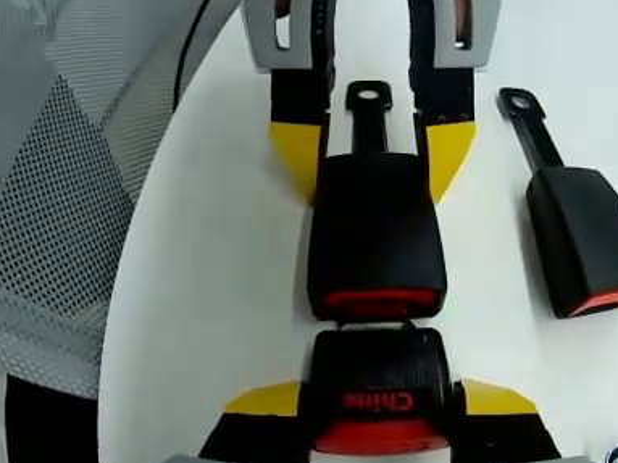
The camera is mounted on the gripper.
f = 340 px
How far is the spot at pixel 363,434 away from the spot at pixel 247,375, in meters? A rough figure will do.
0.06 m
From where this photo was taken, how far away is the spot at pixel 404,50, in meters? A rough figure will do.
0.23 m
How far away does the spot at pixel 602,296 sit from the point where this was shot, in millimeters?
98 mm
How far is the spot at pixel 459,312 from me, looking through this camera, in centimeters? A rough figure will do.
13 cm
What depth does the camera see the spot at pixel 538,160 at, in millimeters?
156 mm
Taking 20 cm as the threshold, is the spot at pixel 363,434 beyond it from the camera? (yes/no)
no
